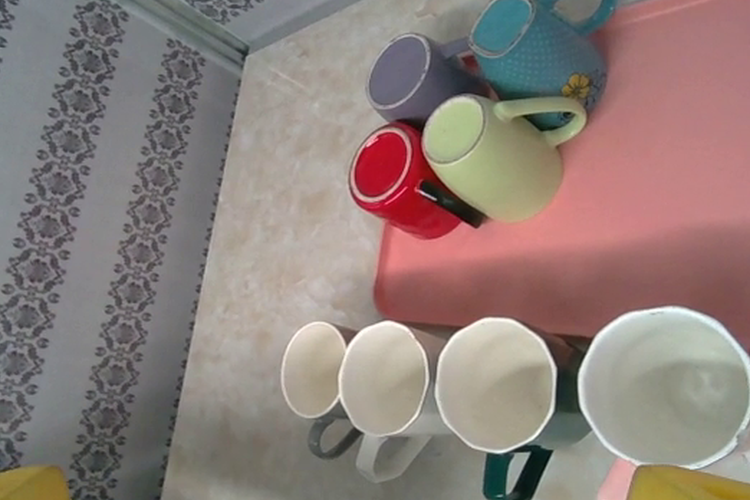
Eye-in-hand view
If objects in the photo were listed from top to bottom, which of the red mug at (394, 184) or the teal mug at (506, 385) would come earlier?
the red mug

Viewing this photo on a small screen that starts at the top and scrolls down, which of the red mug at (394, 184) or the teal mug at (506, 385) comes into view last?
the teal mug

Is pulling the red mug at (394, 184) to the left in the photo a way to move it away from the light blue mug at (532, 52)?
yes

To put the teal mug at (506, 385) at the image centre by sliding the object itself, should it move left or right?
left

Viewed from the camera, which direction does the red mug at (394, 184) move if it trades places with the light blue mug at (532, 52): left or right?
right

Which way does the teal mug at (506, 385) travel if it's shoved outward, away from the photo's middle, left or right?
right

